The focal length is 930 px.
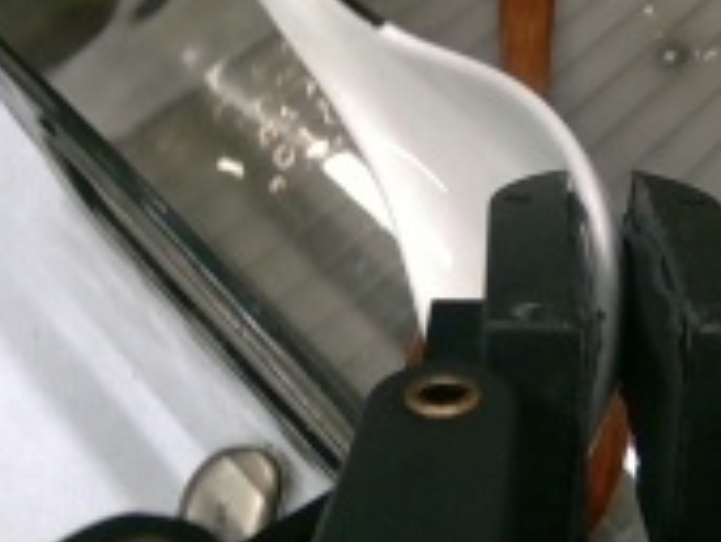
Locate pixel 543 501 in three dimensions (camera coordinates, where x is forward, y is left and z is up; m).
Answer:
(0.075, -0.015, -0.018)

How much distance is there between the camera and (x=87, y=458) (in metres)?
0.191

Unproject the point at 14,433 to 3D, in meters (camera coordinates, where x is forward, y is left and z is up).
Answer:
(0.195, 0.065, -0.031)

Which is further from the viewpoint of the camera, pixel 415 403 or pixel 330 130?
pixel 330 130

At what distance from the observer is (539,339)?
0.073 metres

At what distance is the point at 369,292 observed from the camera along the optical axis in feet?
0.657

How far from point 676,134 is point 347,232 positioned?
81mm

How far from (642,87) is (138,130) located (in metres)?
0.120

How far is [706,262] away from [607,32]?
0.162 meters

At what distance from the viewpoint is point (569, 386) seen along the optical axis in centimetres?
7.3

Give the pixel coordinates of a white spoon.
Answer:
(398, 125)

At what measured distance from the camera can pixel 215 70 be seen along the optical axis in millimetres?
230

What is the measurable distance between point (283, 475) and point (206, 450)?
17mm

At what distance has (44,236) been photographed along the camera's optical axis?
0.703 feet

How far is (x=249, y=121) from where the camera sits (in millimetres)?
222

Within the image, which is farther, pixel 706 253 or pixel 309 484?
pixel 309 484

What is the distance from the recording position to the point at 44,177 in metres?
0.221

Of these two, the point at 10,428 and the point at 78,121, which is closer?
the point at 78,121
